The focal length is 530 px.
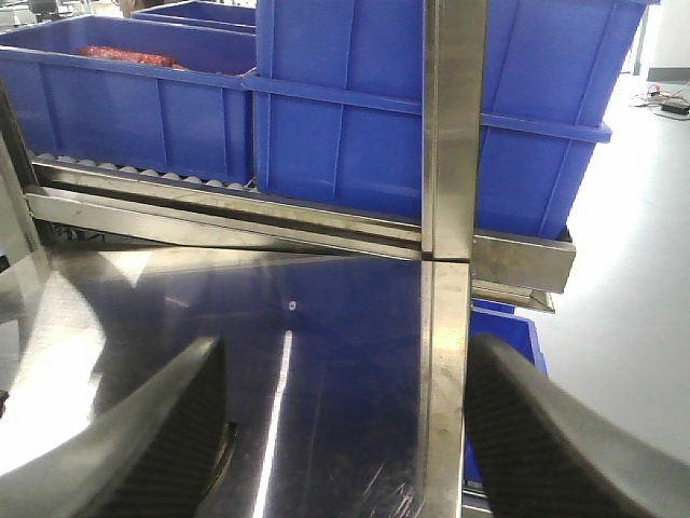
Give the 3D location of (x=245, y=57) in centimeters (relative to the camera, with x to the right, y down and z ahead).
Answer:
(-19.9, -36.6, 107.0)

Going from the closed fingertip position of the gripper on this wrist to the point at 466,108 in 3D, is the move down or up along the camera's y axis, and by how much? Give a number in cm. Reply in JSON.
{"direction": "up", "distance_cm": 17.3}

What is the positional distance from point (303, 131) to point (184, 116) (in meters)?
0.196

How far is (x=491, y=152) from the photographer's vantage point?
0.693 m

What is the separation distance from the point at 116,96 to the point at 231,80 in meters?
0.199

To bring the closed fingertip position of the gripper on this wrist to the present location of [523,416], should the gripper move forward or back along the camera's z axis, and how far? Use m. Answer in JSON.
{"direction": "back", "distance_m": 0.032}

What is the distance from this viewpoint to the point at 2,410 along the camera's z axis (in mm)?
474

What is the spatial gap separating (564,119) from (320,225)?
1.106 feet

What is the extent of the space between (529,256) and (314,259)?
281 millimetres

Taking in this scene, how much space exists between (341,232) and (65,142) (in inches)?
19.47

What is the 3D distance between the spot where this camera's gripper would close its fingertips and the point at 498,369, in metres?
0.036

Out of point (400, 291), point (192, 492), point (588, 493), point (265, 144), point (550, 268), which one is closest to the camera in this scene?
point (588, 493)

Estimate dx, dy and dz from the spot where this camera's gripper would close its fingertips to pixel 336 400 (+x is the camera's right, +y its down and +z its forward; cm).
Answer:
(-0.7, 11.0, 34.8)

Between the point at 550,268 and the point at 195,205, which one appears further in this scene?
the point at 195,205

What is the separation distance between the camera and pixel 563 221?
2.331ft

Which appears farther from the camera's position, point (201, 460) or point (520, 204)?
point (520, 204)

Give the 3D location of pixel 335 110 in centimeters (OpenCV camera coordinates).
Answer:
(-1.3, -17.3, 70.8)

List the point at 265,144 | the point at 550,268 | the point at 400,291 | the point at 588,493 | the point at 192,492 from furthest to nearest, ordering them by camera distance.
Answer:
the point at 265,144
the point at 550,268
the point at 400,291
the point at 192,492
the point at 588,493

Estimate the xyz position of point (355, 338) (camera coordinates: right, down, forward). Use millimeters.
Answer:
(10, 99, 544)

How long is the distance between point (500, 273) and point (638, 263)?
1320 millimetres

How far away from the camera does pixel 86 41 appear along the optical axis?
1.076 meters

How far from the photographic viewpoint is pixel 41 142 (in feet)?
2.890

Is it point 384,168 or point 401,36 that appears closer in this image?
point 401,36

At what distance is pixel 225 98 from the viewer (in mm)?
769

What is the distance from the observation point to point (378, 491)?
0.387m

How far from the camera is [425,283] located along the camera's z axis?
627 millimetres

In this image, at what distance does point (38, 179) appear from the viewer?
0.801 meters
